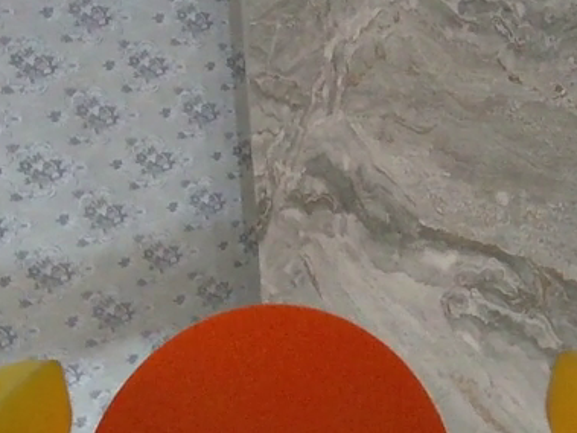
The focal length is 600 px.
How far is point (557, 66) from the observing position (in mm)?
359

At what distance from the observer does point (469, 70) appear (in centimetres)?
41.7

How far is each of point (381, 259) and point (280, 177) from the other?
0.175 meters

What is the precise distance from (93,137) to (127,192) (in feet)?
0.247

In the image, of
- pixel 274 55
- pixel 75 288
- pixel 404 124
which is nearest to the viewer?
pixel 404 124

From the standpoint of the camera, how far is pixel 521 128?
38.9 centimetres

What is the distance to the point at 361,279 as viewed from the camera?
1.841ft

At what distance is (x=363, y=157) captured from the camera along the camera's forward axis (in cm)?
53.4

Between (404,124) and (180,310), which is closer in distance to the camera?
(404,124)

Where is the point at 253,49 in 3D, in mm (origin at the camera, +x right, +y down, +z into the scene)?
(-40, -193, 676)

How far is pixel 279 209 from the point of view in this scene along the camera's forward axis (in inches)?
26.42

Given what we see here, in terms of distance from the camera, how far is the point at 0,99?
0.634m

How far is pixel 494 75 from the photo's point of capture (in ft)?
1.311

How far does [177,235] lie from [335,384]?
675 mm

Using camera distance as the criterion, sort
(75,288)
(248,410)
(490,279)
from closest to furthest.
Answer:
(248,410) → (490,279) → (75,288)

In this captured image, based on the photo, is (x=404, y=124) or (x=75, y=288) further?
(x=75, y=288)

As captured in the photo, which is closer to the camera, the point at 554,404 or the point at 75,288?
the point at 554,404

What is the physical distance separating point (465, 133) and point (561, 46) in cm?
9.5

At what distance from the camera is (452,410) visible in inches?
19.05

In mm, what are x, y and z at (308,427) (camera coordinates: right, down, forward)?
(3, 30, 89)

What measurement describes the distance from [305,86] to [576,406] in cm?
53.5

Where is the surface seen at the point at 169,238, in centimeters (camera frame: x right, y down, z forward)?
(-14.7, 2.6, 74.7)

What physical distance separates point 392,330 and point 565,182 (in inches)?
8.66
